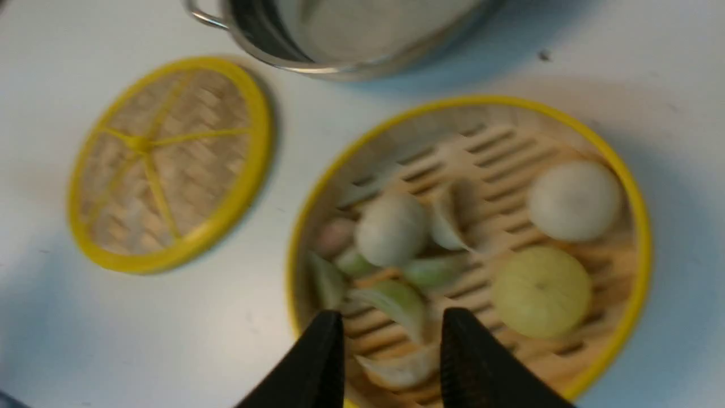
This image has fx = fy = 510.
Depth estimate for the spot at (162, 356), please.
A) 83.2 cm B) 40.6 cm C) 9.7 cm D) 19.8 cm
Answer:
B)
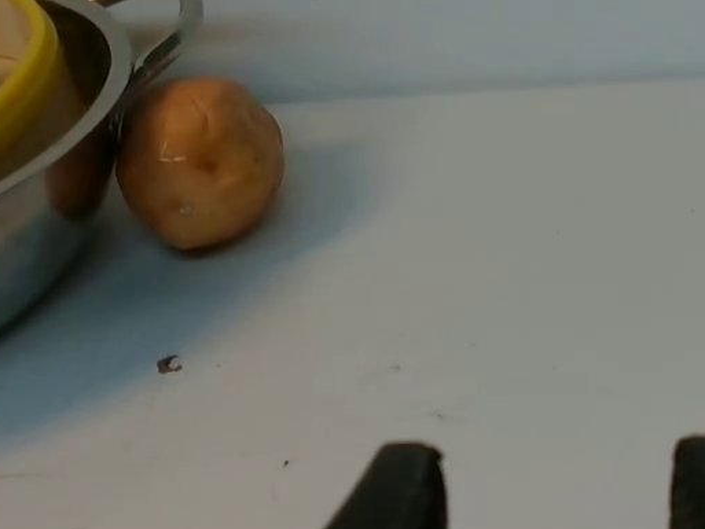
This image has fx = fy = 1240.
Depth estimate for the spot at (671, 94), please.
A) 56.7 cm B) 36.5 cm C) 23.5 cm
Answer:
A)
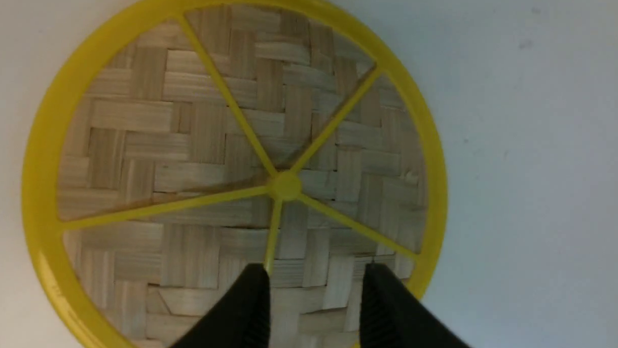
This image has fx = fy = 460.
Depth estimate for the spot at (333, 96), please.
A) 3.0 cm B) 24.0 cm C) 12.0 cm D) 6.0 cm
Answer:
B)
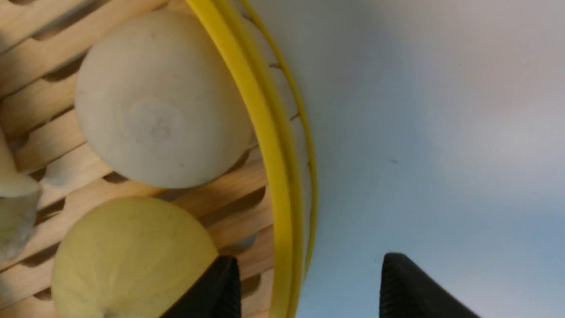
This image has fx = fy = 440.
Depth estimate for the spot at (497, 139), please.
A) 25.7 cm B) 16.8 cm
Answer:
B)
